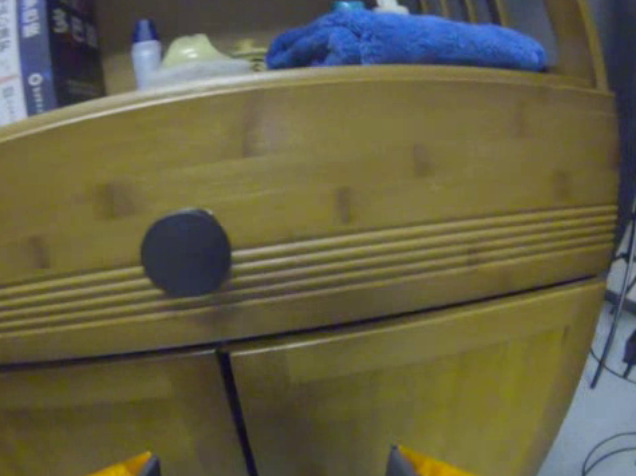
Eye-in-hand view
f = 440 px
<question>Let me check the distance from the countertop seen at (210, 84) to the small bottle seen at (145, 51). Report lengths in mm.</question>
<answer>Around 290 mm, point to point.</answer>
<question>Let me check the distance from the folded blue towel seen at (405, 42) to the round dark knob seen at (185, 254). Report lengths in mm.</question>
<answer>Around 195 mm, point to point.</answer>
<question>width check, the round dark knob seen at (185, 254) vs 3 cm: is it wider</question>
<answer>Yes</answer>
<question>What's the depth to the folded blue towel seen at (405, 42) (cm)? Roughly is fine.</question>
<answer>It's roughly 21 cm from the lens.</answer>
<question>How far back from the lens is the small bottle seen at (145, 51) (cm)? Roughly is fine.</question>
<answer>Estimated at 38 cm.</answer>
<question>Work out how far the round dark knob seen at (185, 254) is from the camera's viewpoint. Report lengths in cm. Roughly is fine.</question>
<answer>It's roughly 19 cm from the lens.</answer>
